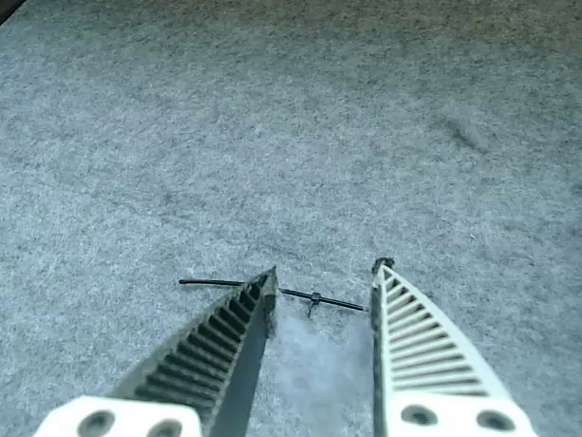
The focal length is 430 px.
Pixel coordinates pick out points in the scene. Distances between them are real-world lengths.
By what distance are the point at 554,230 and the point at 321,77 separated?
0.173 metres

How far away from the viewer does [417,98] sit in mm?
277

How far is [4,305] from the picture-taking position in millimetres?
248

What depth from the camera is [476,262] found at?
0.714 feet

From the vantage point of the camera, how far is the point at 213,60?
32.7cm

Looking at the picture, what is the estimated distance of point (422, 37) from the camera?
11.96 inches

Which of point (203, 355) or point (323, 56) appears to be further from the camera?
point (323, 56)

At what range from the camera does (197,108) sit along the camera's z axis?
304 millimetres

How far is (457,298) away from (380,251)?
44mm

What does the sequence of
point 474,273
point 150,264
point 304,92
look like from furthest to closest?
point 304,92
point 150,264
point 474,273

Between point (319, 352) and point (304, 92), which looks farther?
point (304, 92)

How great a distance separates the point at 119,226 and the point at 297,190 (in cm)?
11.2

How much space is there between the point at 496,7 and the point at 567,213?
0.170 meters

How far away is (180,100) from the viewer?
12.23 inches

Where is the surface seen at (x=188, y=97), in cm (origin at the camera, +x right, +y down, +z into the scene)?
(-7.4, -8.8, 31.1)

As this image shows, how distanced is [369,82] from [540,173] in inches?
4.72

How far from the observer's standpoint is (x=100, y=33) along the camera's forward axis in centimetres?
36.6

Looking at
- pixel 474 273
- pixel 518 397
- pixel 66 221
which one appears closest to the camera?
pixel 518 397

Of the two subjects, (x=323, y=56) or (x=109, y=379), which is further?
(x=323, y=56)

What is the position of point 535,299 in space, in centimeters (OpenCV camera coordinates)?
(11.5, 3.8, 20.4)

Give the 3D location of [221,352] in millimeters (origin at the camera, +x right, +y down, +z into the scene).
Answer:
(-16, 31, 97)

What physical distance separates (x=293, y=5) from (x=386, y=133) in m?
0.151

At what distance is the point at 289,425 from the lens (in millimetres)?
194
